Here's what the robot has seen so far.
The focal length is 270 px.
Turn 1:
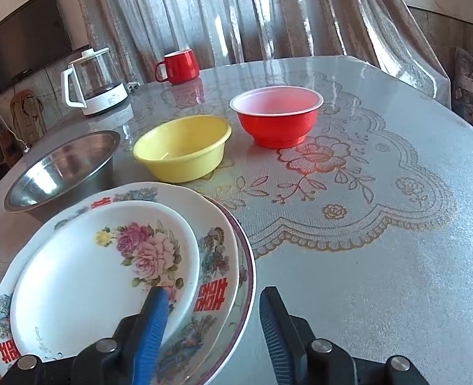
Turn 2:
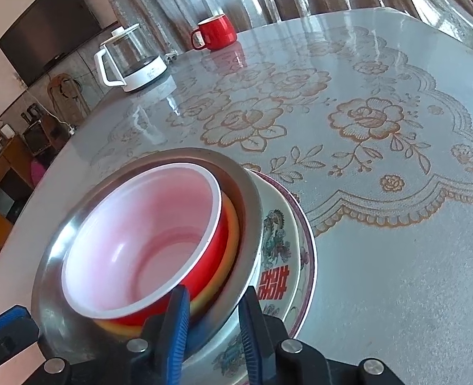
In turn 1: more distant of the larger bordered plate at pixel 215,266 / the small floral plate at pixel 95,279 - the small floral plate
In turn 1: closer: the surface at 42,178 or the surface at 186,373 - the surface at 186,373
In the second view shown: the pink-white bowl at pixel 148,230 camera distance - 7.4in
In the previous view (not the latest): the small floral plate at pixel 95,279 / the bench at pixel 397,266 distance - 9.2in
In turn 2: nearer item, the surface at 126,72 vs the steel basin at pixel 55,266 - the steel basin at pixel 55,266
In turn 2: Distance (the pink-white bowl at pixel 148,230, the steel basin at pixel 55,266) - 3.3in
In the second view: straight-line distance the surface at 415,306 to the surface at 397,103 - 9.5in
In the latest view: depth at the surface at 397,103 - 10.9in
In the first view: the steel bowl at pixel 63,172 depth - 13.2in
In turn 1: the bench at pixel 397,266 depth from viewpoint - 6.9in
